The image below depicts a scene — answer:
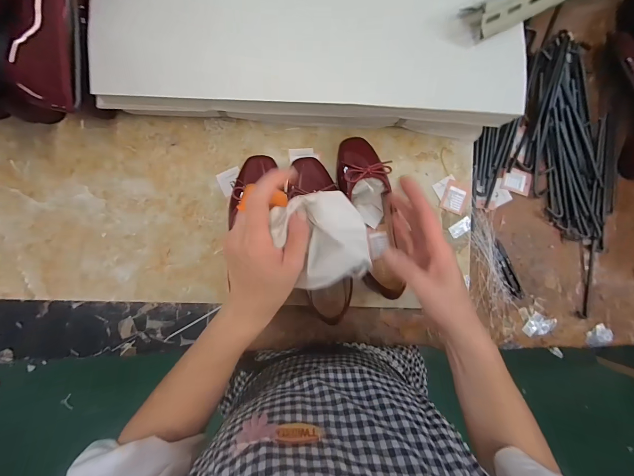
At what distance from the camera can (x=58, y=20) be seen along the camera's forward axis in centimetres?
30.1

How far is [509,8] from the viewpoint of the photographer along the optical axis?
34.6 cm

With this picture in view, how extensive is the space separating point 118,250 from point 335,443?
395 millimetres

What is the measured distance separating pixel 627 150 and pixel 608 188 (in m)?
0.090

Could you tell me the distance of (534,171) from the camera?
0.466m

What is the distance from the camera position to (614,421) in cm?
118.2

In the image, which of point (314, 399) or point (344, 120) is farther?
point (344, 120)

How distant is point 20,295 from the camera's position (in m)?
0.408

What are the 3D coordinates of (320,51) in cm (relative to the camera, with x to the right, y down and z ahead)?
(0.5, -30.6, 45.6)

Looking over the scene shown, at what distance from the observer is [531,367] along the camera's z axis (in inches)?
53.75

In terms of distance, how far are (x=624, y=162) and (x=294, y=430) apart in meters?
0.708

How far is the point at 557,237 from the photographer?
0.473 metres

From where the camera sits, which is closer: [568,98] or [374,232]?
[374,232]

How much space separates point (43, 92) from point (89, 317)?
309 millimetres

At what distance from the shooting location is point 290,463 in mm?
195

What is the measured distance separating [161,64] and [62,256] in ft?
1.032

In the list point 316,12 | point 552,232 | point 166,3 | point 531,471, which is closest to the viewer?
point 531,471

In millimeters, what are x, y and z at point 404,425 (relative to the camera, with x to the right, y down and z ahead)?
(78, 167, 247)

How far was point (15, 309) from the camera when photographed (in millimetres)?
416

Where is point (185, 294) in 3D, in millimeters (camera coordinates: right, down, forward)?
(-198, 85, 418)

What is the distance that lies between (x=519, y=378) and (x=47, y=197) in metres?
1.911

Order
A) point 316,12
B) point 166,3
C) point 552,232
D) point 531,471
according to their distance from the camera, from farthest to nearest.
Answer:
point 552,232 → point 316,12 → point 166,3 → point 531,471

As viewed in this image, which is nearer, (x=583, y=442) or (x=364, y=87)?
(x=364, y=87)
